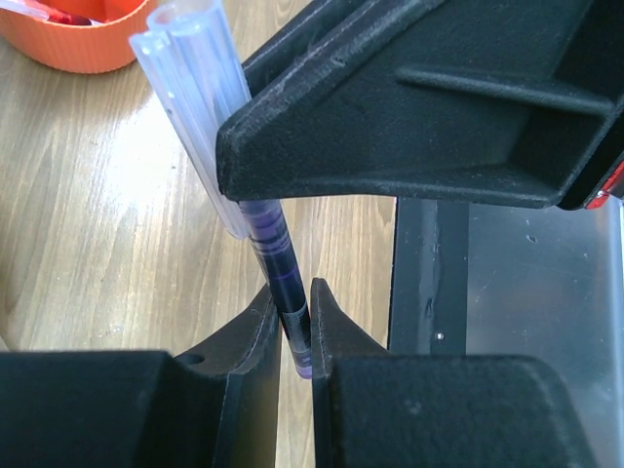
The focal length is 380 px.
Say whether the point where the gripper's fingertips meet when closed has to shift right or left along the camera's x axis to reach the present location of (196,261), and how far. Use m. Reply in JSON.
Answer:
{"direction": "left", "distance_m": 0.117}

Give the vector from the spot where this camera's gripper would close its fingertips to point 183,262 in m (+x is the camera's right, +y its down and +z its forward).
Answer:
(-0.129, 0.006, 0.246)

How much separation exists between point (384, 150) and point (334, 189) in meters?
0.014

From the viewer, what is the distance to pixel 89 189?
369 mm

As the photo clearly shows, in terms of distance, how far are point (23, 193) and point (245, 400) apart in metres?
0.387

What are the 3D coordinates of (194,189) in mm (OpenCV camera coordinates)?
(-129, -53, 410)

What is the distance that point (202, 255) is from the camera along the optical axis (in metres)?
0.404

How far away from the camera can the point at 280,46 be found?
8.1cm

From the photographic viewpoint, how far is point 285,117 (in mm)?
73

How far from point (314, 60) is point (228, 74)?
0.016 meters

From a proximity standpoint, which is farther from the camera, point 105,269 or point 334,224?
point 334,224

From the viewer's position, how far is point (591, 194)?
0.094 meters

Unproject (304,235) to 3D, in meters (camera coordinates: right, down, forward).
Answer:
(-0.012, -0.004, 0.454)

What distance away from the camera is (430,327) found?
1.668ft

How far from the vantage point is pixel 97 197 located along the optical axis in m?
0.371

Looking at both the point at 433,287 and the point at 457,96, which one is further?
the point at 433,287

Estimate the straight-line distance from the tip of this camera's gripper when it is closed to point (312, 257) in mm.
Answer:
306

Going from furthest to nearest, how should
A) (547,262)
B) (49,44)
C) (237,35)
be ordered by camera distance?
(547,262), (237,35), (49,44)

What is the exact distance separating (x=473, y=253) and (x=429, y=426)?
572 mm

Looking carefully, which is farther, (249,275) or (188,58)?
(249,275)

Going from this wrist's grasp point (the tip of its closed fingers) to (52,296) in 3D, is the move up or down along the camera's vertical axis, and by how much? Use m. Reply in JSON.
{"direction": "down", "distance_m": 0.034}

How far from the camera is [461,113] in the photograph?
0.282 feet

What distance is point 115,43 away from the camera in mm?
337

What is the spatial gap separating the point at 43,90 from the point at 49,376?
43.7 centimetres

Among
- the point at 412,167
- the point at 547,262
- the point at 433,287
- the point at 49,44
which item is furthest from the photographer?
the point at 547,262

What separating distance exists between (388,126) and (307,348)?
86 millimetres

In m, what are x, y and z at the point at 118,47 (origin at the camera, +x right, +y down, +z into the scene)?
(-0.179, -0.174, 0.344)
